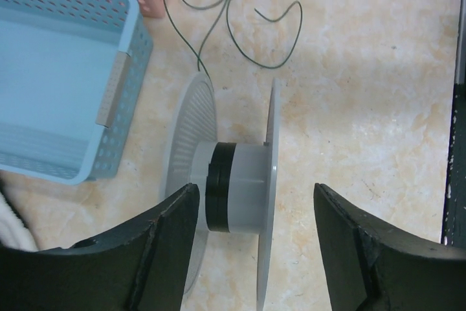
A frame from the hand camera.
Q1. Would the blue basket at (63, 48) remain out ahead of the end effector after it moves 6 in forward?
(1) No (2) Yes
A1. (2) Yes

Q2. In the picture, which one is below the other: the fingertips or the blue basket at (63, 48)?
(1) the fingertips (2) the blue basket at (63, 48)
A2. (1) the fingertips

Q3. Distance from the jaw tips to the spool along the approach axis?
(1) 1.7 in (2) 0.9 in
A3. (1) 1.7 in

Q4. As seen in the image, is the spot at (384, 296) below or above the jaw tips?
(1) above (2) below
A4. (2) below

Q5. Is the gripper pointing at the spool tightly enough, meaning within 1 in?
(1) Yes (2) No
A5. (2) No

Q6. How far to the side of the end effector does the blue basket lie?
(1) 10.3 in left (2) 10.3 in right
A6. (1) 10.3 in left

